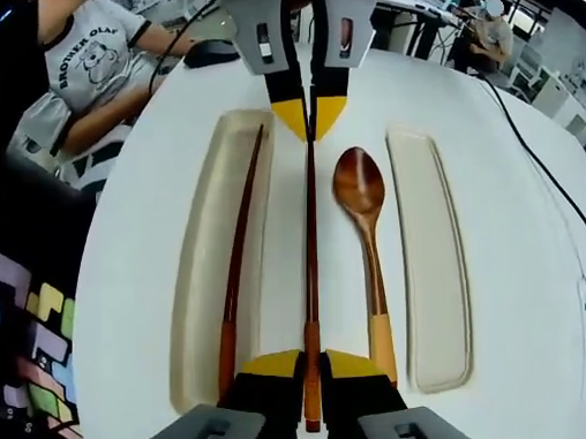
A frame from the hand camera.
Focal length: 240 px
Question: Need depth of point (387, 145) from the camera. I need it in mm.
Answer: Looks like 218 mm.

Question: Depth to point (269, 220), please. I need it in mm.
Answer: Close to 176 mm.

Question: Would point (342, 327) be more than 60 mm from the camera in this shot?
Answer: Yes

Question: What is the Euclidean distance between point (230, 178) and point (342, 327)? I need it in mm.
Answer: Around 143 mm.

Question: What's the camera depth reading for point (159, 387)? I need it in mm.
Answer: 117 mm from the camera.

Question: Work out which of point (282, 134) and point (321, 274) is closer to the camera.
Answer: Point (321, 274).

